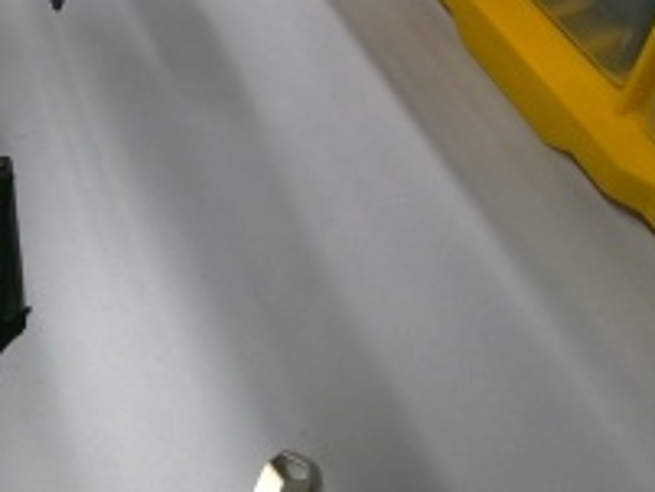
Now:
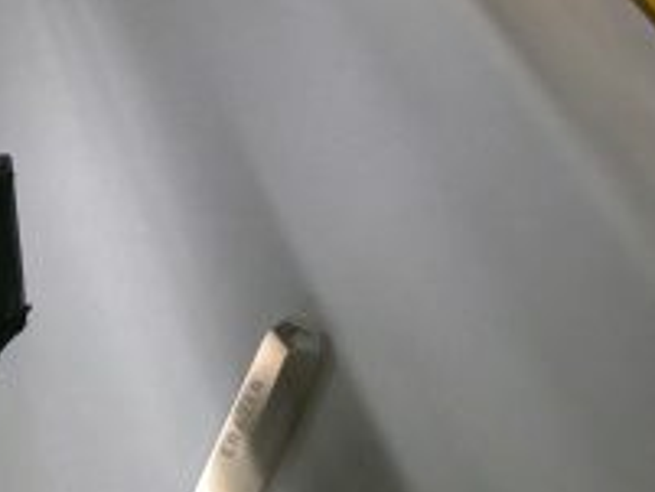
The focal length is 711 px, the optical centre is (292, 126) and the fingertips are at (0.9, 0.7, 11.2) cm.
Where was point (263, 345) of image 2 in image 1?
[262, 476]
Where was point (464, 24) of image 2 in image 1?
[434, 185]
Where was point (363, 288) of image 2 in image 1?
[349, 421]
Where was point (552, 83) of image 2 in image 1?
[508, 239]
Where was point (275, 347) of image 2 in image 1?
[272, 478]
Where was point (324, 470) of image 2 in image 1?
out of view
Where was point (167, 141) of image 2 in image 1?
[179, 288]
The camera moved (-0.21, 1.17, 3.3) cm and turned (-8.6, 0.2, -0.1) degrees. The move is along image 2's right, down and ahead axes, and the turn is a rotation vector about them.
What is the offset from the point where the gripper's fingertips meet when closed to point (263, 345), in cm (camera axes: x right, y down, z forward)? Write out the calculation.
Match in image 1: (262, 476)
Lens distortion: small
With the camera's turn undone = (262, 476) rotated by (8.6, -0.2, 0.1) degrees = (261, 352)
Parallax in y = 352 − 345 = 7 px, too small to triangulate
Estimated depth ≈ 14.6 cm
Right of the camera = (x − centre x) × depth ÷ focal length = (263 − 292) × 14.6 ÷ 711 = -0.6 cm
Down from the camera = (y − centre y) × depth ÷ focal length = (345 − 126) × 14.6 ÷ 711 = 4.5 cm
Offset = (right, down, depth) − fingertips = (-0.6, 4.5, 14.6) − (0.9, 0.7, 11.2) = (-1.5, 3.8, 3.4) cm
Would closing now pinch that exact spot? no
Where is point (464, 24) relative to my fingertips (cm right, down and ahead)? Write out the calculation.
Match in image 1: (434, 185)
Lens distortion: small
With the camera's turn undone = (434, 185) rotated by (8.6, -0.2, 0.1) degrees = (431, 78)
Parallax in y = 78 − 24 = 54 px
Pixels from centre = 78 − 126 = -48 px
Depth = (focal length × move down − pixels from centre × move ahead) ÷ parallax = (711 × 1.17 − (-48) × 3.3) ÷ 54 = (831.87 − (-158.4)) ÷ 54 = 990.27 ÷ 54 = 18.3 cm
Right of the camera = (x − centre x) × depth ÷ focal length = (464 − 292) × 18.3 ÷ 711 = 4.4 cm
Down from the camera = (y − centre y) × depth ÷ focal length = (24 − 126) × 18.3 ÷ 711 = -2.6 cm
Offset = (right, down, depth) − fingertips = (4.4, -2.6, 18.3) − (0.9, 0.7, 11.2) = (3.5, -3.3, 7.1) cm
Would closing now pinch that exact spot? no
